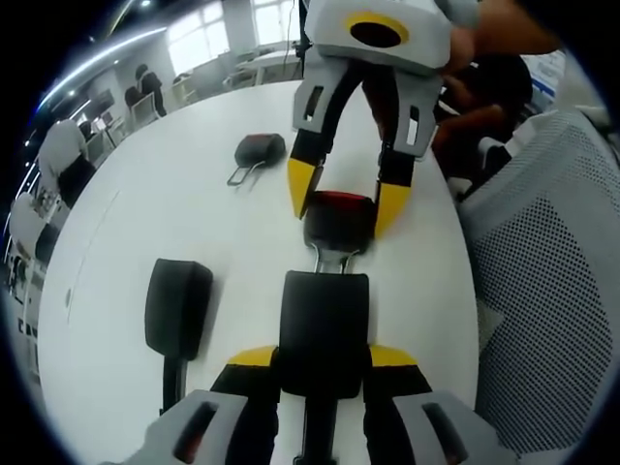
The depth of the point at (300, 254) is 15.8 cm.
Seen from the camera, the point at (219, 178) lies at a depth of 21.1 cm.
Ranking the point at (313, 96) and the point at (491, 240) by depth, the farther comes out as the point at (491, 240).
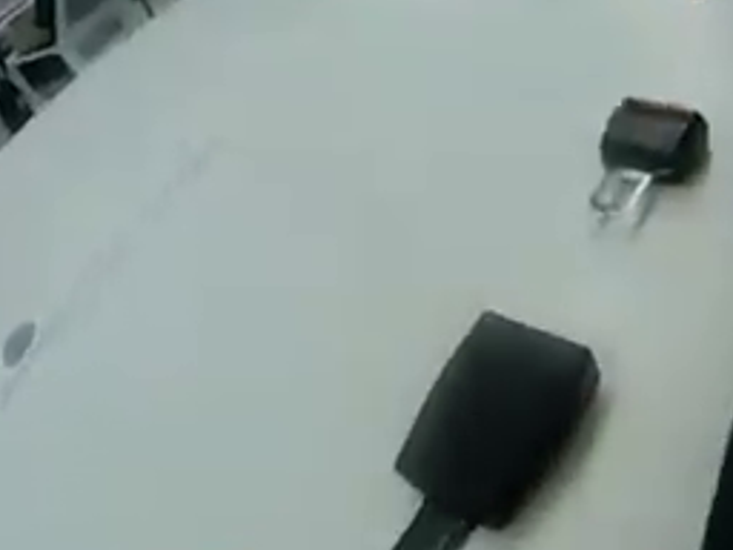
The depth of the point at (568, 270) is 26.1 cm.
Seen from the camera, the point at (47, 542) lies at a depth of 25.6 cm.
Ranking the point at (405, 319) and the point at (554, 75) by depth, the farther comes out as the point at (554, 75).
